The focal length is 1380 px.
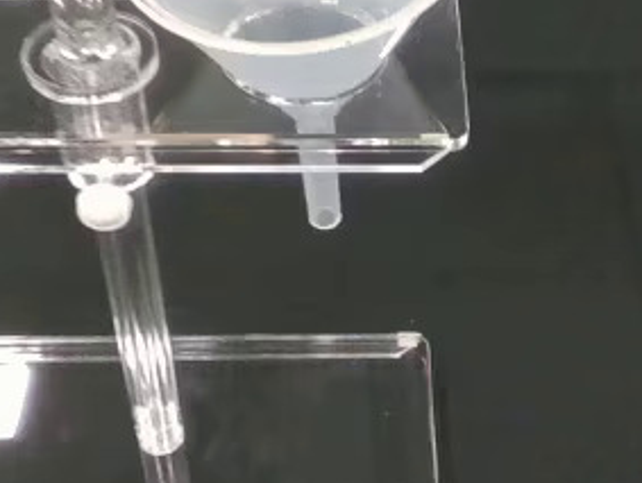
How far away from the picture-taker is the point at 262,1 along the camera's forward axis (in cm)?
36.9

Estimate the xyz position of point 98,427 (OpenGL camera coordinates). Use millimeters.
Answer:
(-81, -68, -510)

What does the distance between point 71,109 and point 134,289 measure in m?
0.088

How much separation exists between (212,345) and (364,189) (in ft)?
0.347

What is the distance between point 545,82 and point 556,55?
0.068ft

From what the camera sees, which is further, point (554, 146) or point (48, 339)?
point (554, 146)

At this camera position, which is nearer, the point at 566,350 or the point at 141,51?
the point at 141,51

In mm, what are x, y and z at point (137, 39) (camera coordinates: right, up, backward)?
(-48, 53, -368)

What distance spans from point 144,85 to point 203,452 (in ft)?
0.599

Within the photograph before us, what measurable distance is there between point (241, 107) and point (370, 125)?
0.034m

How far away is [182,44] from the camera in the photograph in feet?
1.208

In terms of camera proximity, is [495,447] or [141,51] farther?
[495,447]

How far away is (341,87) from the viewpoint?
35.0 centimetres

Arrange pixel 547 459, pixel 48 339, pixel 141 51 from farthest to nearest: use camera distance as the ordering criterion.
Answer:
pixel 48 339 → pixel 547 459 → pixel 141 51

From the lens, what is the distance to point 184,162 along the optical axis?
1.160 feet

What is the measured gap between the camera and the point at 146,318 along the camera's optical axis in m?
0.444

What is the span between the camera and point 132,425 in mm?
511

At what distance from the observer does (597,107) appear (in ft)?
2.069

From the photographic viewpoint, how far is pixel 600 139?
2.022 ft

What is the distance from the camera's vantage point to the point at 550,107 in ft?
2.070

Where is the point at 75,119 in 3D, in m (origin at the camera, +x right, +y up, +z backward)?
(-0.062, 0.031, -0.357)

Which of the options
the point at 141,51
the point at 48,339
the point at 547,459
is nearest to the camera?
the point at 141,51

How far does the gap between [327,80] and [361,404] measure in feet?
0.655
